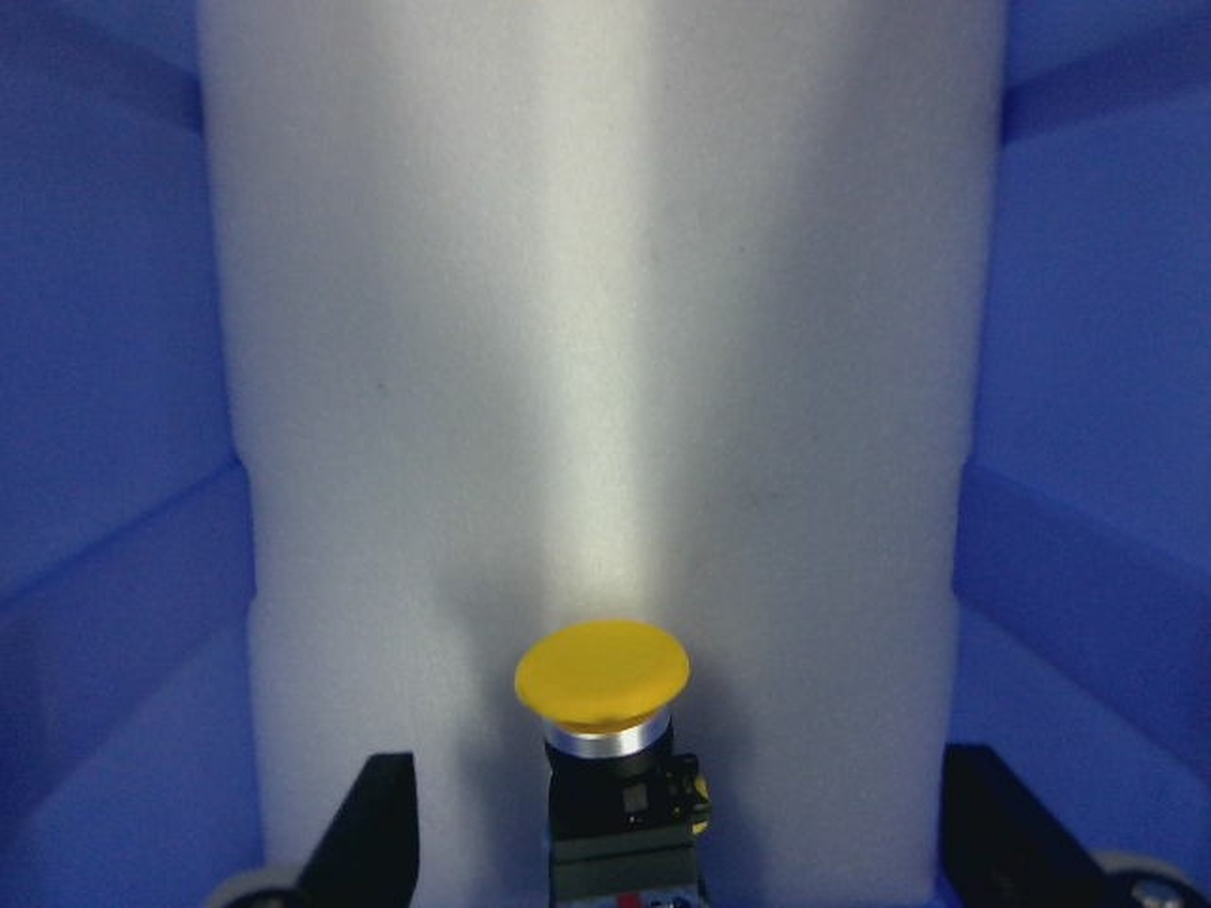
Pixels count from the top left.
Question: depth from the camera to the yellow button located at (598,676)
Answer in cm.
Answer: about 19.5 centimeters

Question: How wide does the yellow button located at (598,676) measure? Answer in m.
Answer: about 0.038 meters

